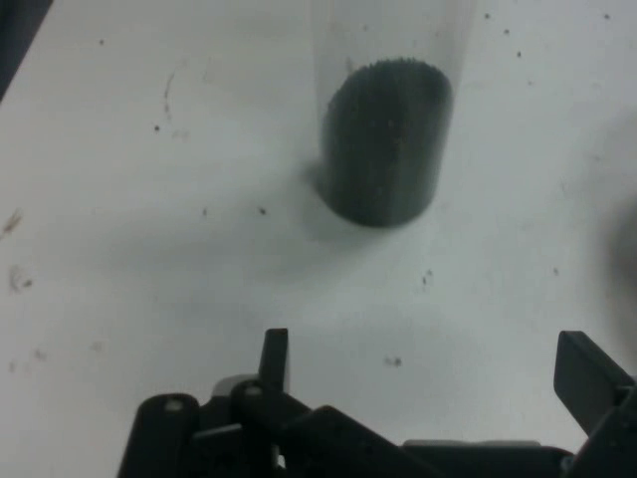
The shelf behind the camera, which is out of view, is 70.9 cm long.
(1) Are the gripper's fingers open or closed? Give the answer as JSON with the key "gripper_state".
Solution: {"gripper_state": "open"}
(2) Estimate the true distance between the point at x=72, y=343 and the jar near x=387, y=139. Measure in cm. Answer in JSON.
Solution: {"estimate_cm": 17.7}
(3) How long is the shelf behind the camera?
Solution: The shelf behind the camera is 70.9 cm long.
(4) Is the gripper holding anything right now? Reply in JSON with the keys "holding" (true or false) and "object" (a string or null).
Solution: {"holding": false, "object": null}
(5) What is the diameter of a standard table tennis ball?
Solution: A standard table tennis ball is 40 mm in diameter.
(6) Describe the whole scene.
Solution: A clear container with dark contents stands on a pale surface dotted with small dark specks and smudges. The black fingers of a gripper reach in from the bottom of the view. There is a soft shadow at the right edge and a dark patch in the top left corner.
